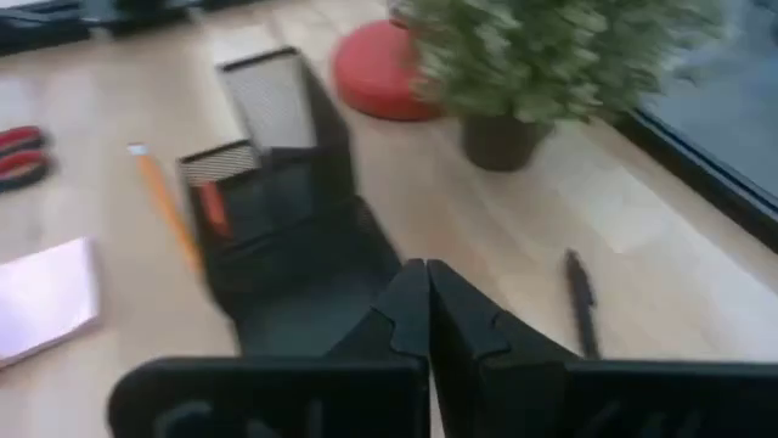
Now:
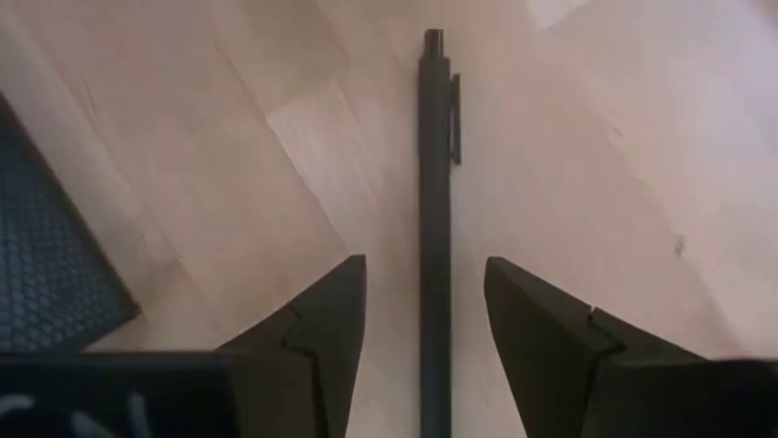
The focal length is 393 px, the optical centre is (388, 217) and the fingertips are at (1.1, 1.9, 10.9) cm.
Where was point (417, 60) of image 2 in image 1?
[563, 261]
